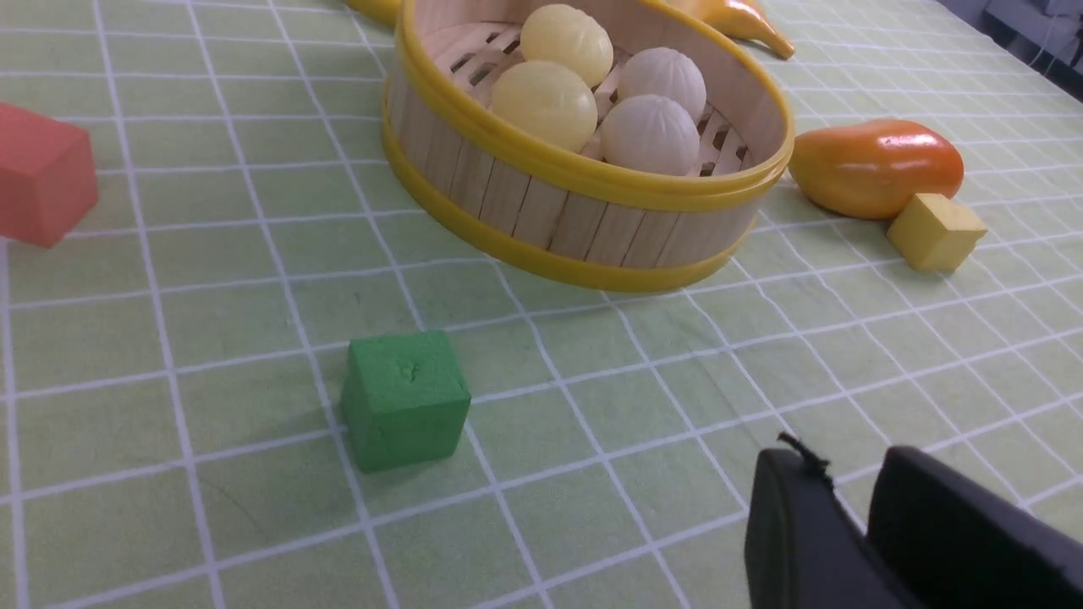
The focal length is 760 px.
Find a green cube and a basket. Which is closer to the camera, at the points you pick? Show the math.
Green cube: at (404, 410), depth ≈ 25.3 cm
Basket: at (593, 211), depth ≈ 34.7 cm
Compare the depths: 25.3 < 34.7
Closer to the camera: green cube
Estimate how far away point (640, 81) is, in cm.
44.0
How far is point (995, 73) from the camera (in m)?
0.852
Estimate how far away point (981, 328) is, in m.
0.459
